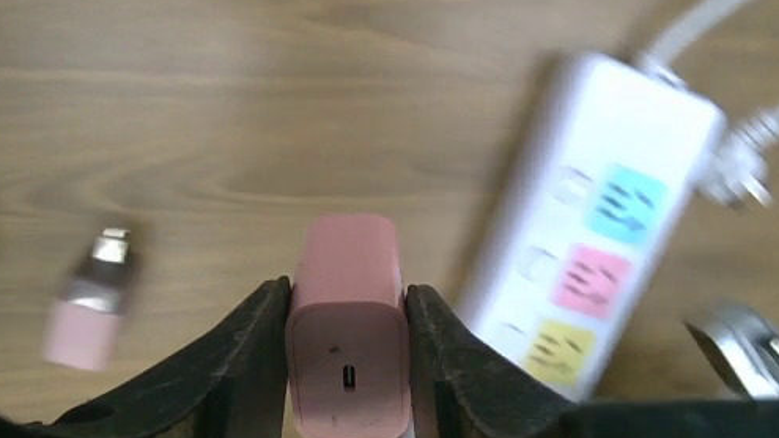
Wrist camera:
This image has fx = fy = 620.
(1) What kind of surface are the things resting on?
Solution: They are on a brown surface with a wood grain.
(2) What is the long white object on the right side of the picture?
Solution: A power strip
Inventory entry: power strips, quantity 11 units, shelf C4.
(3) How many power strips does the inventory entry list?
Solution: 11 units
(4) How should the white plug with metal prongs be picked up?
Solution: Grip it by its white plastic body rather than by the prongs or the cord.
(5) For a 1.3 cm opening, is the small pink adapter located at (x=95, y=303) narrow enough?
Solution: no
